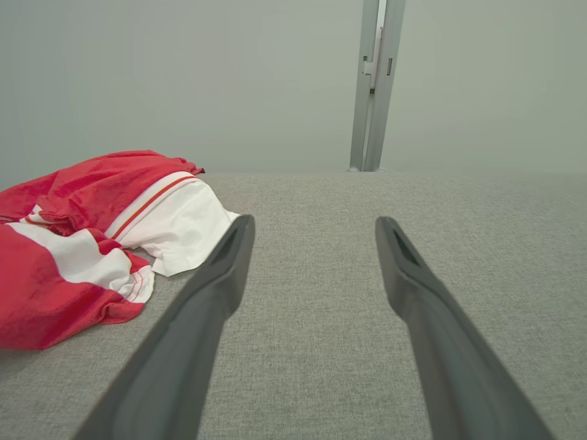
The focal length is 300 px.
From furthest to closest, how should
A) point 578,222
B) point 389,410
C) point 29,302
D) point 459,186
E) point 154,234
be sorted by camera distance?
point 459,186 → point 578,222 → point 154,234 → point 29,302 → point 389,410

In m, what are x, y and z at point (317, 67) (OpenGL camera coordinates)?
(0.053, 0.336, -0.649)

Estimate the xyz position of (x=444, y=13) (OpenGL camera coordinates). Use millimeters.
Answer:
(309, 424, -581)

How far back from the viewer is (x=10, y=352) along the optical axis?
0.700 feet

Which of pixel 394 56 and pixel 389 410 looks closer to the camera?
pixel 389 410

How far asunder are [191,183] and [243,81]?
44.5 cm

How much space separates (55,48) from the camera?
62.4cm

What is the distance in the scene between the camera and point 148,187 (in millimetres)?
300

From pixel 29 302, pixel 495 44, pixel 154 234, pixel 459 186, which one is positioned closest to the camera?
pixel 29 302

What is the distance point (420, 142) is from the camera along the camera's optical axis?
0.73 metres

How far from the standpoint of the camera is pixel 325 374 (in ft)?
0.64

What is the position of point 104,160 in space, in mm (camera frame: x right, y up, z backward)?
(-216, 69, -347)

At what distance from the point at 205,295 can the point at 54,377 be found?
8.01 inches

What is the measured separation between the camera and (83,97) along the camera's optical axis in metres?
0.68

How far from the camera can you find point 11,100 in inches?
26.91

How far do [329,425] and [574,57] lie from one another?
0.90 m

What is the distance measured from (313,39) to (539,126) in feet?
1.95

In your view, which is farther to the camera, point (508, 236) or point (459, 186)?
point (459, 186)

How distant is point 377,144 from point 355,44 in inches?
9.26

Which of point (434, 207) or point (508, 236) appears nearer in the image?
point (508, 236)

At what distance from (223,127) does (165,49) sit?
7.73 inches

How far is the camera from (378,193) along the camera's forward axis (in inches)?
15.25

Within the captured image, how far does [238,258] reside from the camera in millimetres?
88
